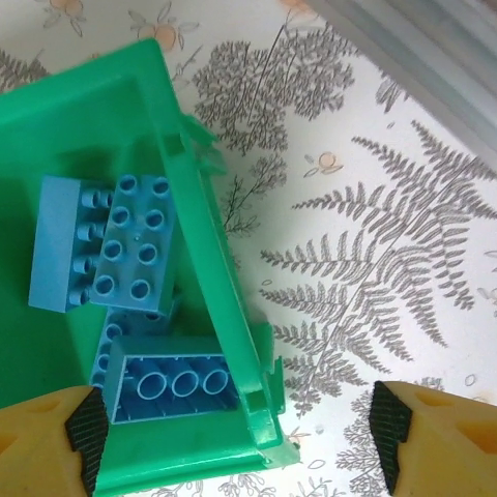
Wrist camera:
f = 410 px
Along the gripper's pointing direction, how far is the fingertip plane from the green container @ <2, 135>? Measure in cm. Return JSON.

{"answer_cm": 8.3}

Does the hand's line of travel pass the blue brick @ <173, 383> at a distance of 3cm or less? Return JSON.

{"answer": false}

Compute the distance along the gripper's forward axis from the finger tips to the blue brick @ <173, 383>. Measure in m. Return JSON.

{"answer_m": 0.067}

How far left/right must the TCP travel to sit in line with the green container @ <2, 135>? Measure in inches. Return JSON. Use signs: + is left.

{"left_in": 3.4}

